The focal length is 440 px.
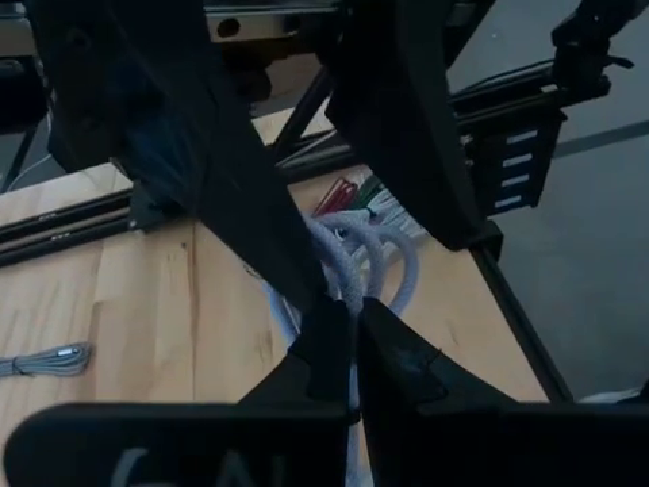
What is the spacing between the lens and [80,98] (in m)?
0.10

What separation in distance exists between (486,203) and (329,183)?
11.38 inches

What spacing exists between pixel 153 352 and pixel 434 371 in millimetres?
497

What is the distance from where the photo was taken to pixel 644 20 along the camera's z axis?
227.1cm

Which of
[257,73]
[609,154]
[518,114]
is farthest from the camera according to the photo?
[609,154]

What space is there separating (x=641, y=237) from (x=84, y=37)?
1.75 metres

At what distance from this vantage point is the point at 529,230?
1.56 metres

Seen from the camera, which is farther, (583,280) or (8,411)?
(583,280)

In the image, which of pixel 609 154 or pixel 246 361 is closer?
pixel 246 361

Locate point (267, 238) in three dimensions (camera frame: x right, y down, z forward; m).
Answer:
(-0.013, -0.001, 0.098)

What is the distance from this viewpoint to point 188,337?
1.663 ft

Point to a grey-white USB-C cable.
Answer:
(373, 259)

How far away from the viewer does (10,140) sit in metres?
2.76

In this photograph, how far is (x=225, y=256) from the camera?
577 millimetres

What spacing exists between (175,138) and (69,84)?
0.03 meters

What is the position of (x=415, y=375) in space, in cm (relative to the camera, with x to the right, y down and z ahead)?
(1.4, 2.1, 6.8)

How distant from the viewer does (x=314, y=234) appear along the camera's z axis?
0.10 metres

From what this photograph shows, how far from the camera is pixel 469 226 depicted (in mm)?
110
